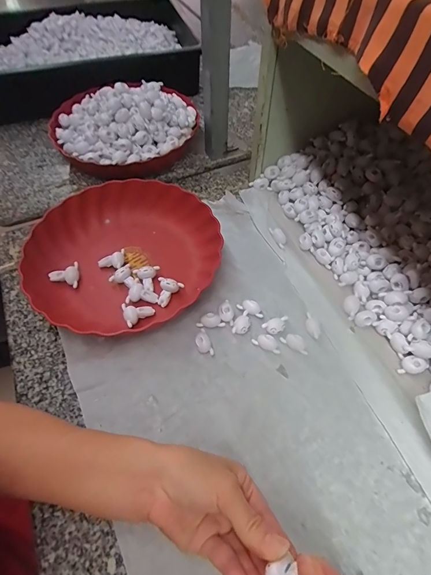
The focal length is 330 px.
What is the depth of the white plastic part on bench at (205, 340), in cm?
38.3
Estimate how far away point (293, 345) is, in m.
0.38
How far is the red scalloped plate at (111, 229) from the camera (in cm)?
44.1
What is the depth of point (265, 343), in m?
0.38
